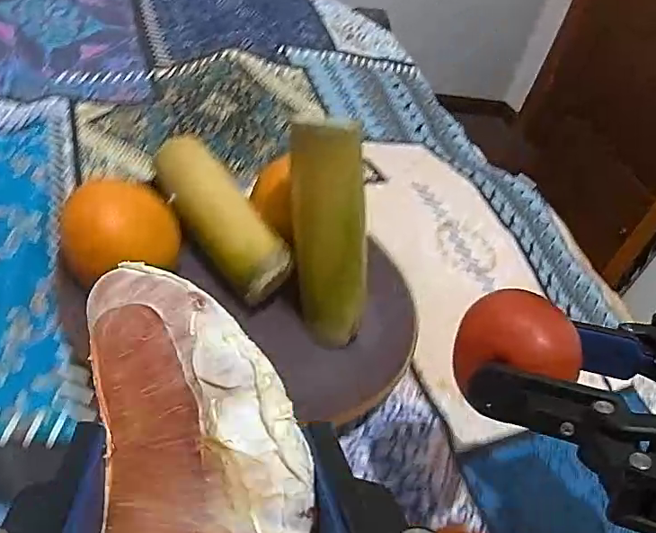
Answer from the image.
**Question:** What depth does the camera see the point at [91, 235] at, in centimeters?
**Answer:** The distance from the camera to the point at [91, 235] is 23.7 cm.

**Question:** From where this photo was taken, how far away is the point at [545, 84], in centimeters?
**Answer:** The depth of the point at [545, 84] is 211.5 cm.

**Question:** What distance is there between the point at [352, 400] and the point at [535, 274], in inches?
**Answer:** The point at [352, 400] and the point at [535, 274] are 9.5 in apart.

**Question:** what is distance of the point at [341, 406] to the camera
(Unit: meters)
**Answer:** From the lens, the point at [341, 406] is about 0.251 m away.

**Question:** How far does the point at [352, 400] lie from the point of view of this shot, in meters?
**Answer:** The depth of the point at [352, 400] is 0.257 m.

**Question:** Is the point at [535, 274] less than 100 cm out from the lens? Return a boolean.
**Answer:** true

